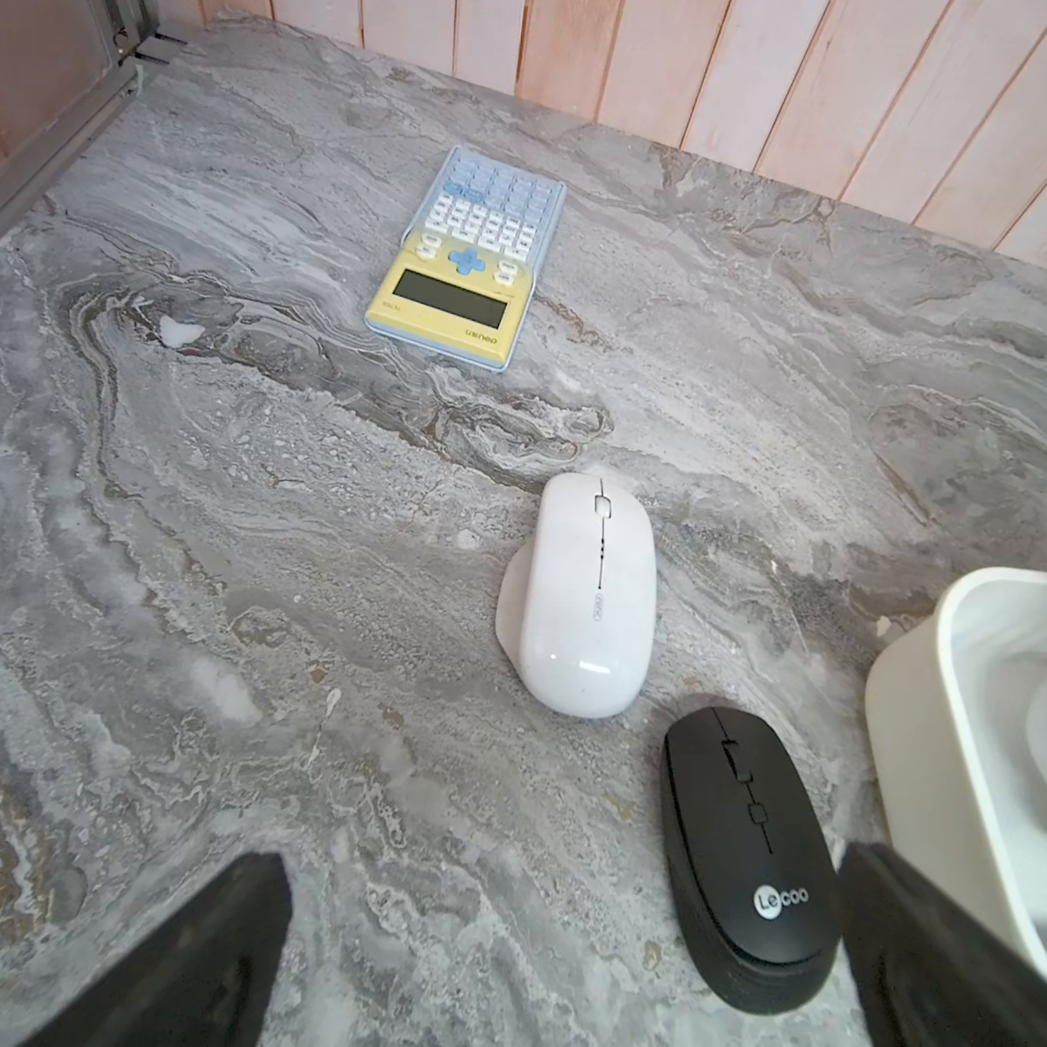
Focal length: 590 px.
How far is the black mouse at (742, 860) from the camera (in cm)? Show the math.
True span ≈ 5.9 cm
Edges: (670, 884), (822, 834)
Span in the image = √((822 − 670)² + (884 − 834)²) = 160 px
Depth = focal length × true span ÷ span in the image = 590 × 5.9 ÷ 160 = 21.8 cm
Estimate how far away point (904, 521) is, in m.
0.335
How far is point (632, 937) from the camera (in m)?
0.213
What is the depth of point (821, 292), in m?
0.422
